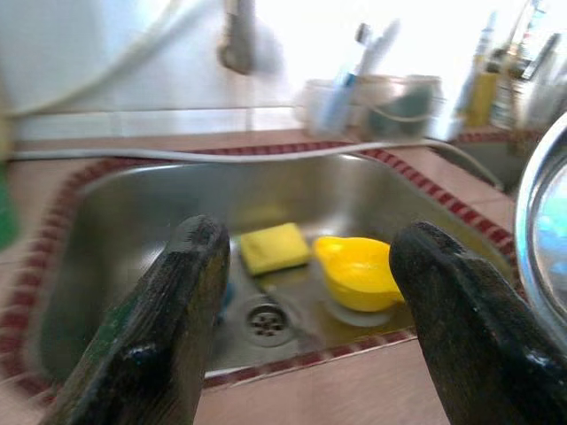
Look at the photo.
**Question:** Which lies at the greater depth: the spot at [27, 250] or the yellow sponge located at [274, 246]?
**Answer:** That's the yellow sponge located at [274, 246].

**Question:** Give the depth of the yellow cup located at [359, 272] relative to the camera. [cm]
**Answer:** The camera is 45.4 cm from the yellow cup located at [359, 272].

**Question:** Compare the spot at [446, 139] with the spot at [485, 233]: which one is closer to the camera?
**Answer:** The spot at [485, 233] is closest.

